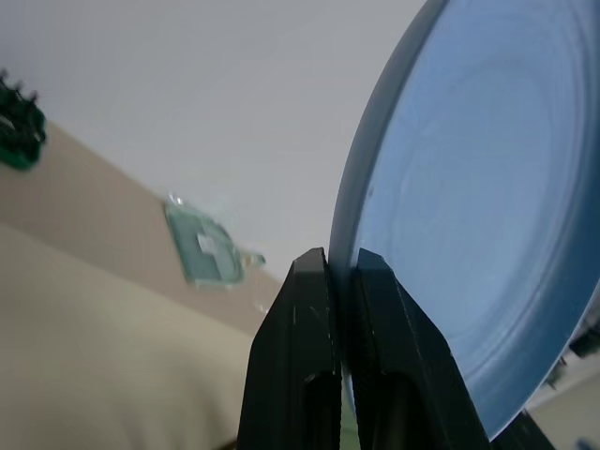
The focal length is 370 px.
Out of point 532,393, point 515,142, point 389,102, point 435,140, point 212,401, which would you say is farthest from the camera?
point 212,401

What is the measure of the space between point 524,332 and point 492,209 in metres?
0.07

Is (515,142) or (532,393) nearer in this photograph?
(515,142)

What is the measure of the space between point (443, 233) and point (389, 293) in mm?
72

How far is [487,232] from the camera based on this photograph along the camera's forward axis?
0.16 m

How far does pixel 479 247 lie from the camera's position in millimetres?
158

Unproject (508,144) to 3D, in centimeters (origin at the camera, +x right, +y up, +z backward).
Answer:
(8.2, 3.3, -14.4)

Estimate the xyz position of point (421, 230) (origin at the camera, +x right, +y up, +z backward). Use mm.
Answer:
(41, 0, -126)

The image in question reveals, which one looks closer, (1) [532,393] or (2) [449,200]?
(2) [449,200]

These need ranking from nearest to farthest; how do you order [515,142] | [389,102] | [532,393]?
1. [389,102]
2. [515,142]
3. [532,393]

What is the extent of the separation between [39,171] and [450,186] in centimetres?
41.9

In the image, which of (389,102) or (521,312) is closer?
(389,102)

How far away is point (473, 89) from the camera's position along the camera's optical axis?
12.0 cm

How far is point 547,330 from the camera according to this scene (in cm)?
18.6

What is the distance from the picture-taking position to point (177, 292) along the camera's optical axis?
1.573ft

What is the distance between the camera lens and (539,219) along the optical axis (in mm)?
183

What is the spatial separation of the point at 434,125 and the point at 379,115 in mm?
46

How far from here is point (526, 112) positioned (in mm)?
143

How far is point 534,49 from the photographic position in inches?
5.11

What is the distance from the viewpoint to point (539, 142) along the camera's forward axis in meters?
0.16

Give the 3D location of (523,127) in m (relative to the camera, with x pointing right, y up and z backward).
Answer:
(0.089, 0.041, -0.146)

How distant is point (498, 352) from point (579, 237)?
0.07 metres

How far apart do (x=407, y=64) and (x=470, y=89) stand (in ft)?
0.19
